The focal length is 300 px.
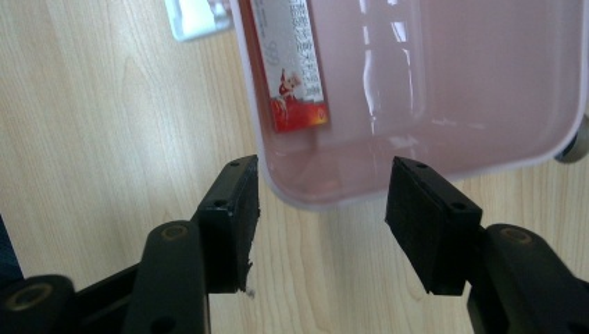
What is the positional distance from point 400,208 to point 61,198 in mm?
272

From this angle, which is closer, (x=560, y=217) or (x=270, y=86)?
(x=270, y=86)

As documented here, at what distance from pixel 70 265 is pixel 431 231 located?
0.984 ft

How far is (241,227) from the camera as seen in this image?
0.08 m

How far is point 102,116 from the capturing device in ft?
0.78

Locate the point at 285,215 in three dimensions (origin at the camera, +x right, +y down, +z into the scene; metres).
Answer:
(-0.008, 0.044, 0.273)

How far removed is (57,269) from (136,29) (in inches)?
8.35

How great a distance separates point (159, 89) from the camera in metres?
0.24

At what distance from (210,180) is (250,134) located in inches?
2.06

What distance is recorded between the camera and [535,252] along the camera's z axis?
6.1 cm

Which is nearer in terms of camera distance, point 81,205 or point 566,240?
point 81,205

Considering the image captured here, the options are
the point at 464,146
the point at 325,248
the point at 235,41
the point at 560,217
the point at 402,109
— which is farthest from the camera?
the point at 560,217

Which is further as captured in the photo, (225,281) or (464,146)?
(464,146)

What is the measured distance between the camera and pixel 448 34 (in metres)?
0.23

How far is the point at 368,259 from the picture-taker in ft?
0.96

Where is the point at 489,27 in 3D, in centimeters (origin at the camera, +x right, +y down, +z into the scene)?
(12.4, -8.8, 18.9)

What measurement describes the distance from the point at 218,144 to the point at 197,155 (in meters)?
0.02

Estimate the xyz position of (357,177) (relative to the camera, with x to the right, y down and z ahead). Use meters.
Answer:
(0.036, 0.006, 0.171)

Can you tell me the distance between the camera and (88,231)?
25.5cm

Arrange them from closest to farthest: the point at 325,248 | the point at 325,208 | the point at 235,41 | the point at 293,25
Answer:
the point at 325,208 < the point at 293,25 < the point at 235,41 < the point at 325,248

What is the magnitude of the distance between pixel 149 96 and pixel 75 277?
6.74 inches

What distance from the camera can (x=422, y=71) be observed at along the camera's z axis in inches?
10.14

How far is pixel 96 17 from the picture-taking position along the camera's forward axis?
0.734 feet
